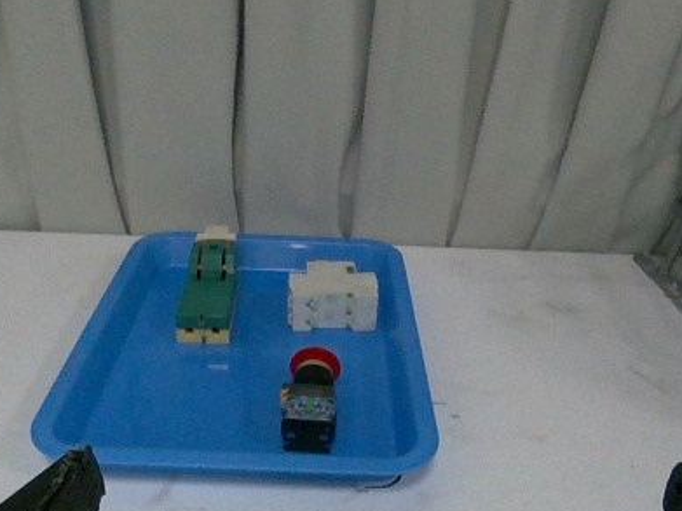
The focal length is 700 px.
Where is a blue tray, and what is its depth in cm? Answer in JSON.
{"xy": [126, 388], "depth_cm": 52.9}
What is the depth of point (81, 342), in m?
0.522
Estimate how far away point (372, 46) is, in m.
0.630
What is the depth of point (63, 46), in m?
0.633
